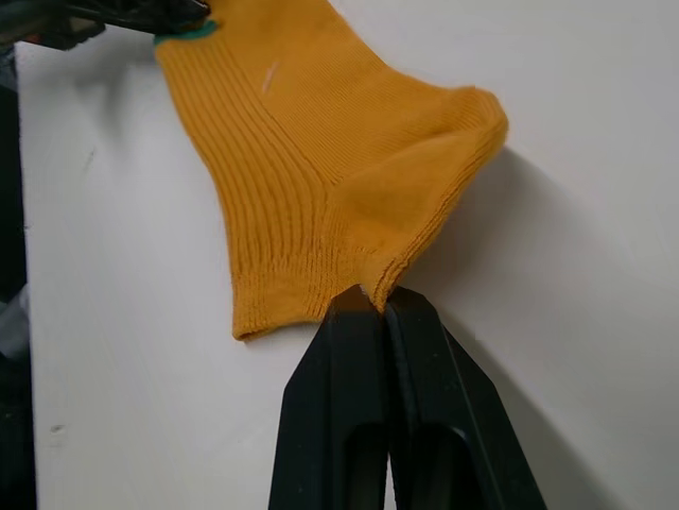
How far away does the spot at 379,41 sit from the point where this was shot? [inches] 6
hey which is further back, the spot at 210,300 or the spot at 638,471 spot at 210,300
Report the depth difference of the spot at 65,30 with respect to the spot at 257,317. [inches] 4
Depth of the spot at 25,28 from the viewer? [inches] 8
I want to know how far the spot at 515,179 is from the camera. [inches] 5
